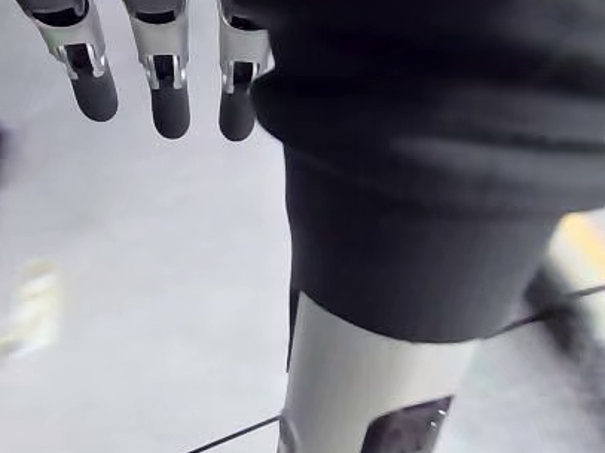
Distance, point (467, 216) to point (306, 0)? Measure in mm. Roughly is fine. Number only.
=> 43
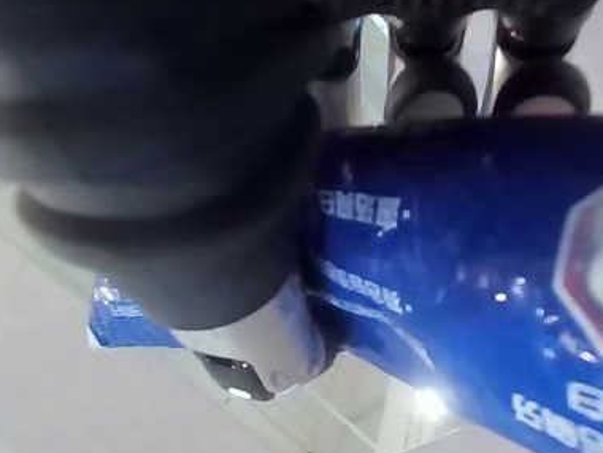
Distance, point (127, 417) to point (230, 237)? Measure in mm. Roughly is fine. Number only.
=> 834
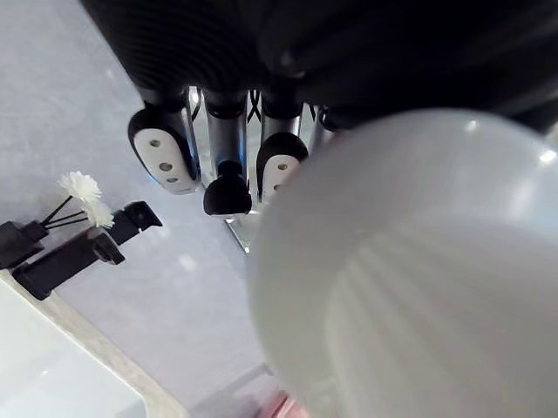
Distance, point (316, 50) to point (517, 16)? Measure in mm. Roughly is fine. Number only.
=> 32
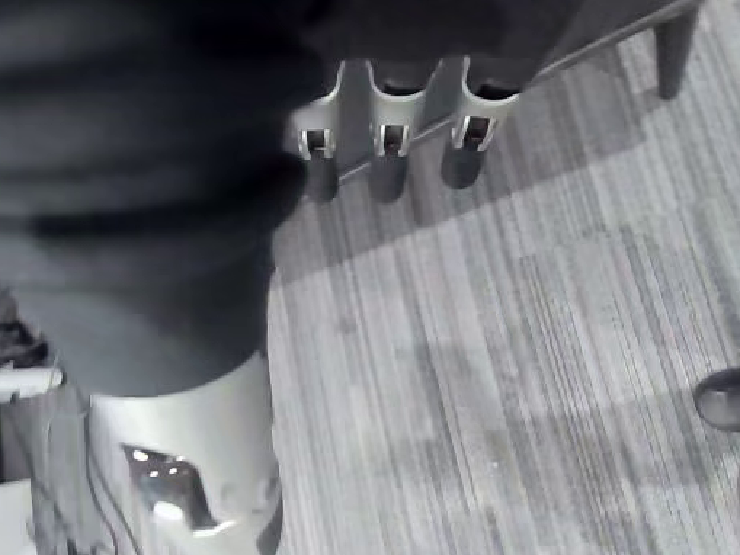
Distance, point (419, 80) to point (727, 2)? Measure in mm. Roughly is fine. Number only.
=> 681
